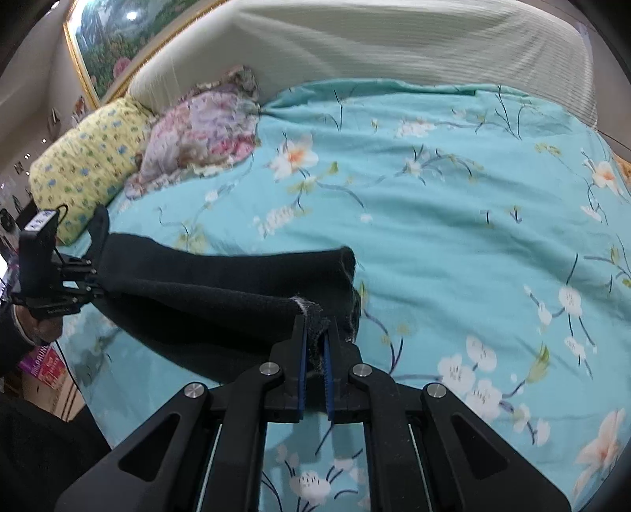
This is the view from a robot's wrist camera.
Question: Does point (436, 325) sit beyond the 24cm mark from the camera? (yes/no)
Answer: no

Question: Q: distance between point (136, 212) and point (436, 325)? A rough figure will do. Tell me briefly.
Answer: Roughly 67cm in a straight line.

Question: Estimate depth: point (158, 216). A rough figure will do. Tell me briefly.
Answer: Estimated at 44cm.

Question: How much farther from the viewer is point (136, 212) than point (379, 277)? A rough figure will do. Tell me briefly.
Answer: My estimate is 30cm.

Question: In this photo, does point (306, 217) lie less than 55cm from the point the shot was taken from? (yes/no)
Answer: yes

